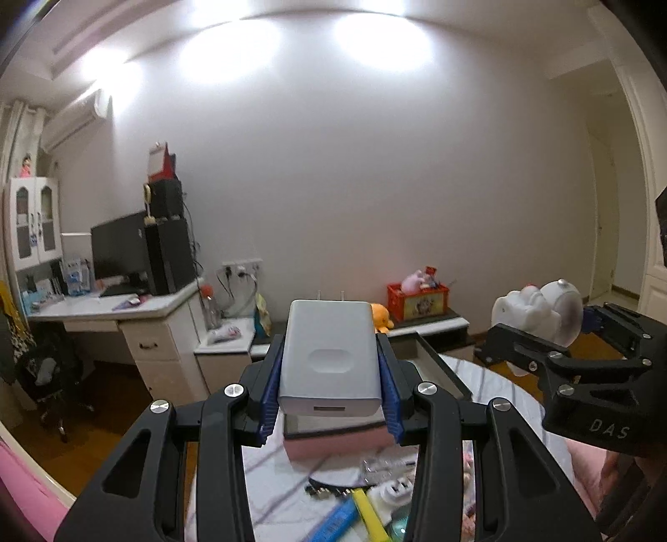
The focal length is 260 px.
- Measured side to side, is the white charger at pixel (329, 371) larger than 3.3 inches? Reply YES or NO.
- NO.
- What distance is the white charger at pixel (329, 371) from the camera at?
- 3.5 inches.
